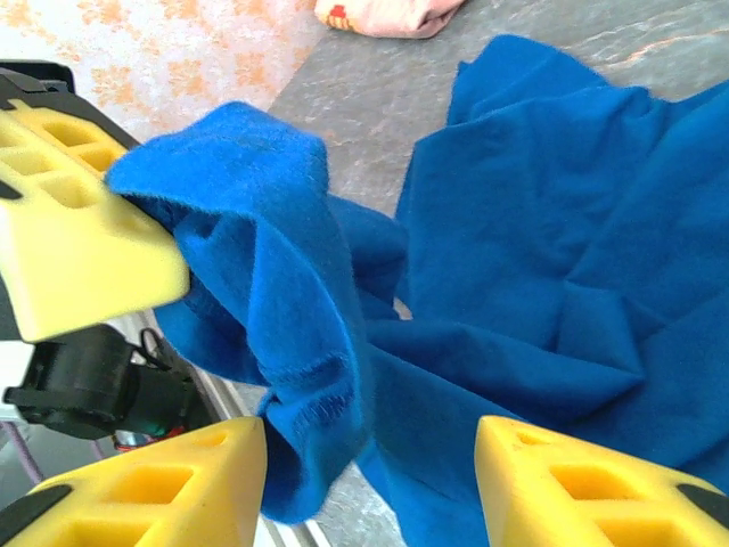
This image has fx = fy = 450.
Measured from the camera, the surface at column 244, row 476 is 0.080 metres away.
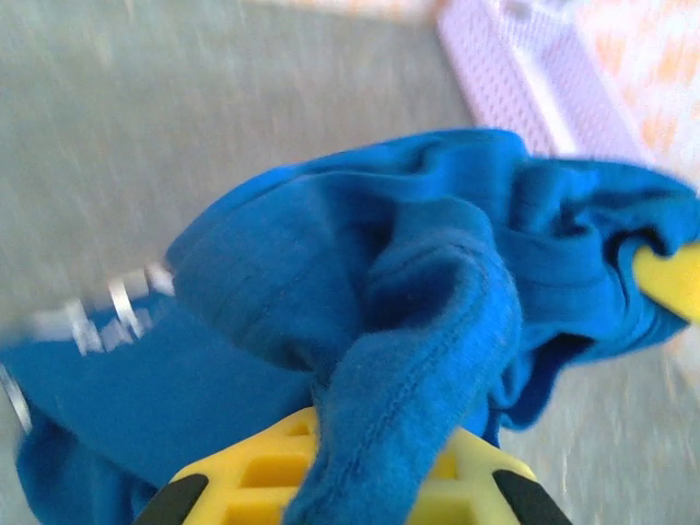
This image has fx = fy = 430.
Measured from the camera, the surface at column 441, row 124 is 0.504 metres away.
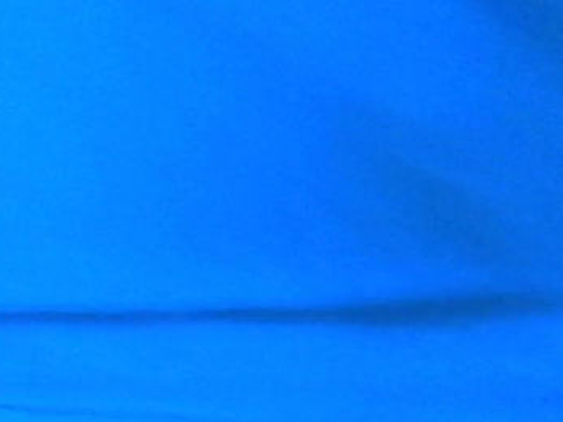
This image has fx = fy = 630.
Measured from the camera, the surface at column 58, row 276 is 0.171 metres away.
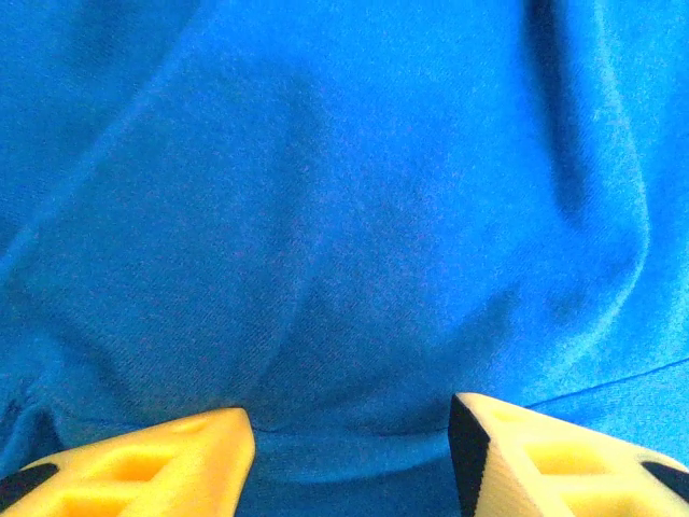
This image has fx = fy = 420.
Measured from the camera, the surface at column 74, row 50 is 0.077 metres away.
